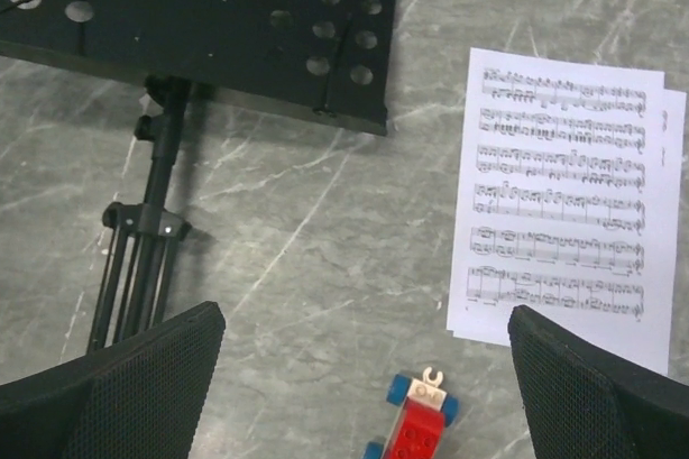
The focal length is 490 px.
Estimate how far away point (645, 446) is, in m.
0.070
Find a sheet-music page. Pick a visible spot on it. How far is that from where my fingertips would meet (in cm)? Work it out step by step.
Where the fingertips would meet: at (361, 310), depth: about 14.9 cm
Sheet-music page: at (568, 186), depth: about 49.7 cm
Forward = object depth - fingertip depth = 49.7 - 14.9 = 34.8 cm
Right of the fingertips: about 19.8 cm
Down from the fingertips: about -8.2 cm
Total distance = sqrt(forward^2 + right^2 + down^2) = sqrt(34.8^2 + 19.8^2 + (-8.2)^2) = 40.9 cm
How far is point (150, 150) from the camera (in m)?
0.493
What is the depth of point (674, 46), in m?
0.528
